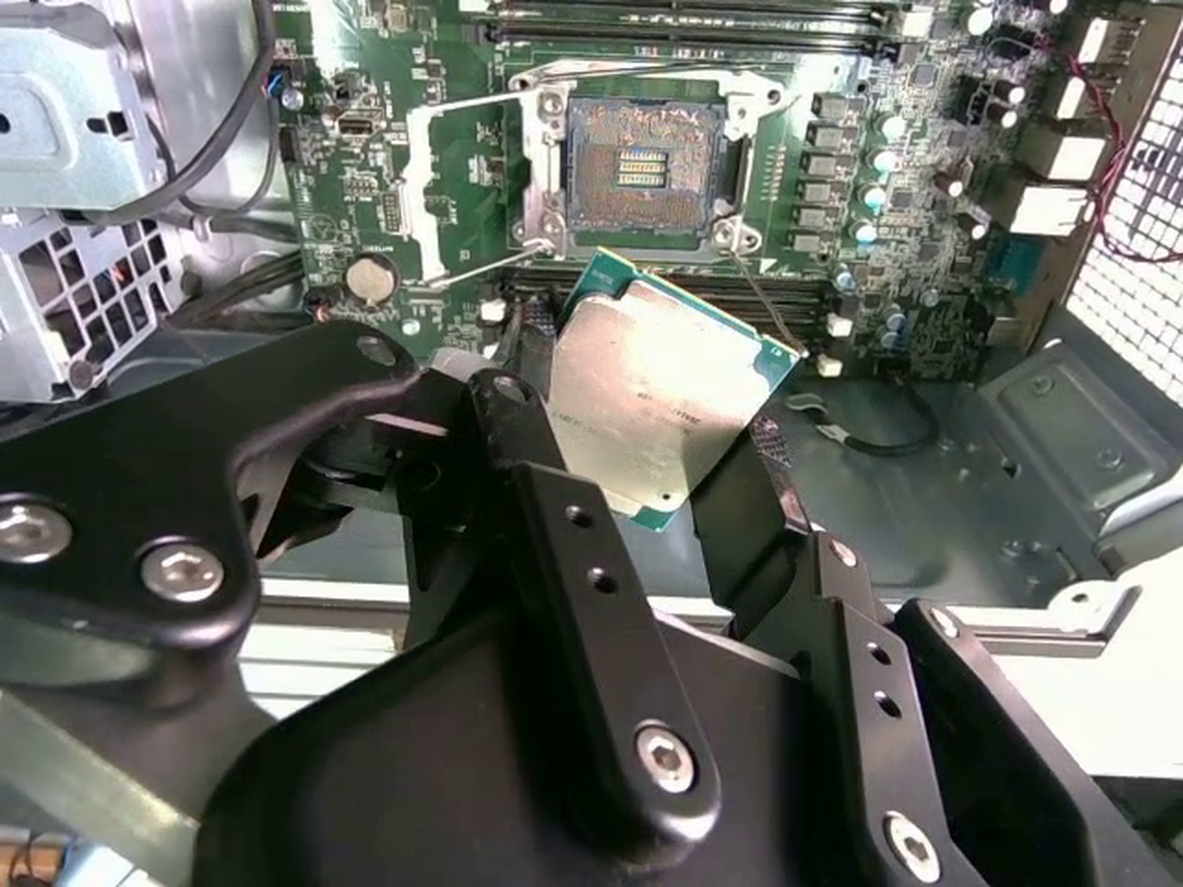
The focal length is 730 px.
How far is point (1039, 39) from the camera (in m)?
0.252
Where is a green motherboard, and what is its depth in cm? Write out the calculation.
Position in the image: (810, 148)
Edge pixels: (292, 189), (1063, 189)
Span in the image = 1063 - 292 = 771 px
Physical span ~ 29.4 cm
Depth = focal length * physical span / span in the image = 730 * 29.4 / 771 = 27.8 cm
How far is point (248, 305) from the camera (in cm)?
34.6
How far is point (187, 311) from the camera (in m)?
0.329
